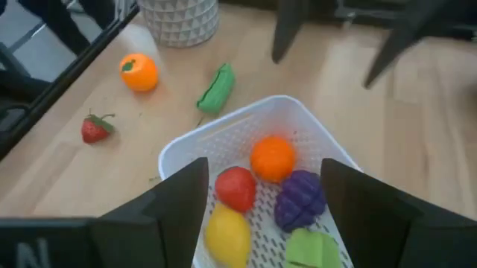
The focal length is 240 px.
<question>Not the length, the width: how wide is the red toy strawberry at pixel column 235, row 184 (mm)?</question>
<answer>41</answer>
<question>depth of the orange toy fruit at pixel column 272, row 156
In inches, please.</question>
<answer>10.3</answer>
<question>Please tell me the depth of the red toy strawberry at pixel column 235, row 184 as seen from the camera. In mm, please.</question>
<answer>243</answer>
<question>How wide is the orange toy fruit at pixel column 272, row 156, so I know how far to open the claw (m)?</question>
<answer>0.048</answer>
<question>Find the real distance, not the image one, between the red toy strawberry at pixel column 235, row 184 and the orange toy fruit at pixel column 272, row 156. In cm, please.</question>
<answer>5.1</answer>
